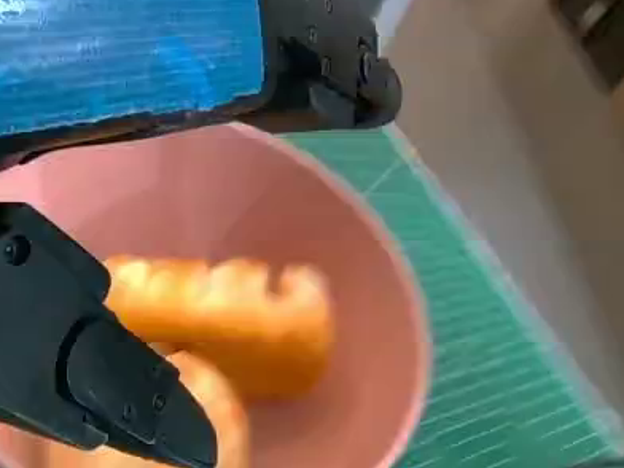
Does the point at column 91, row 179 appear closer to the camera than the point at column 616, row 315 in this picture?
yes

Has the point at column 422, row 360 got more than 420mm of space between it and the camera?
no

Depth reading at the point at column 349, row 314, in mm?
293mm

